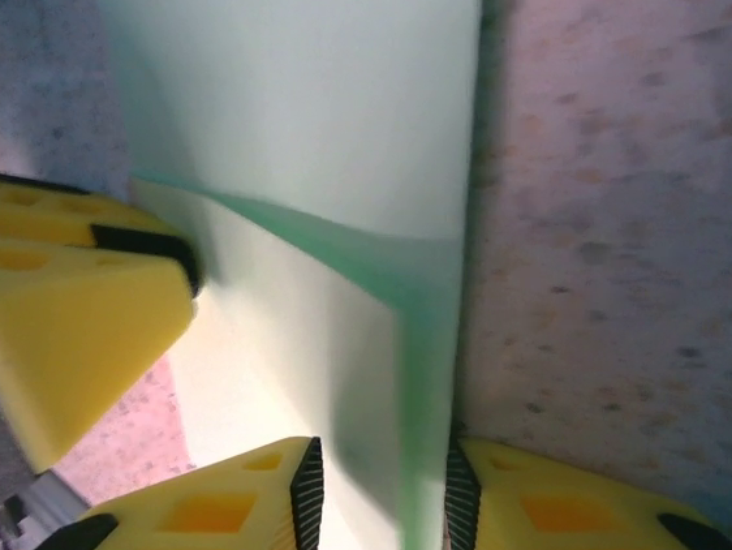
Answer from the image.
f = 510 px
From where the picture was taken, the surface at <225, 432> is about 145 mm away.
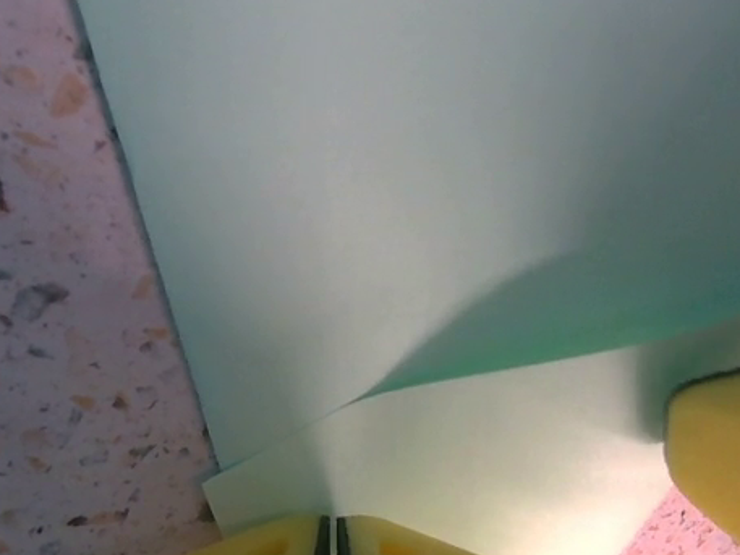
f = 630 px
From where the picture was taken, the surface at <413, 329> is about 90 mm away.
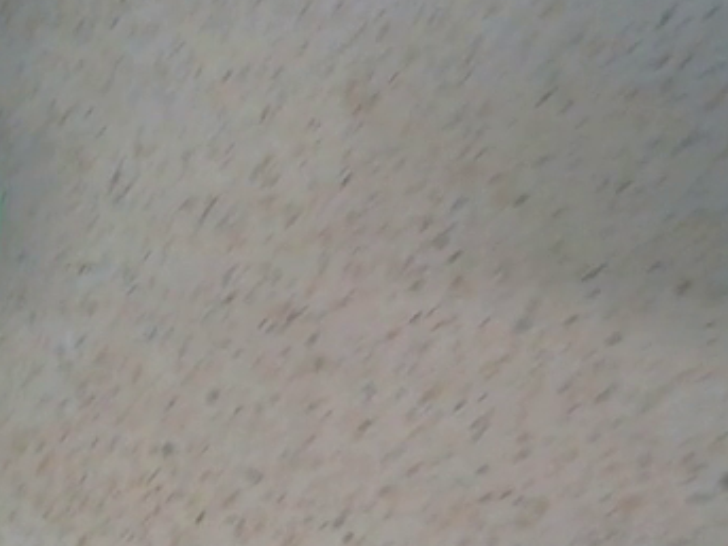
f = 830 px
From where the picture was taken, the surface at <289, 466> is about 269 mm away.
